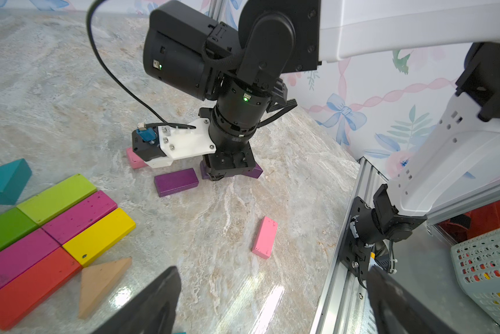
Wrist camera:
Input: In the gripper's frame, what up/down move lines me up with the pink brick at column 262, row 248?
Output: Down 17.4 cm.
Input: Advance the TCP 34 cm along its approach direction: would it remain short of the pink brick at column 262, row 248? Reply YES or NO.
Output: NO.
